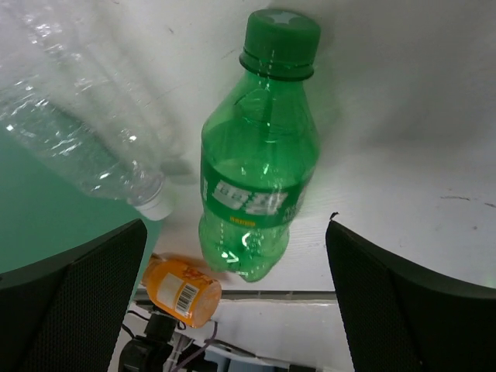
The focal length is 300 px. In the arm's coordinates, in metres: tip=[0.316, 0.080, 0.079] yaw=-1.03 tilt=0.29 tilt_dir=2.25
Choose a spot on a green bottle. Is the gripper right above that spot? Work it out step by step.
Green bottle: at (260, 177)
Where the gripper would land: (239, 213)
Error right in the image ≈ 0.008 m
Error up in the image ≈ 0.022 m
Image right, in the arm's axes = (cos(yaw), sin(yaw)) = (cos(-1.03), sin(-1.03)) = (0.515, -0.857)
Image up, in the arm's axes = (-sin(yaw), cos(yaw)) = (0.857, 0.515)
Move = error right · image right + error up · image up = 0.008 · (0.515, -0.857) + 0.022 · (0.857, 0.515) = (0.023, 0.004) m
Goal = tip + move = (0.316, 0.080) + (0.023, 0.004) = (0.339, 0.084) m
Distance to move = √(0.023² + 0.004²) = 0.023 m
Lined up (within 0.02 m)? 0.023 ≥ 0.02, so no
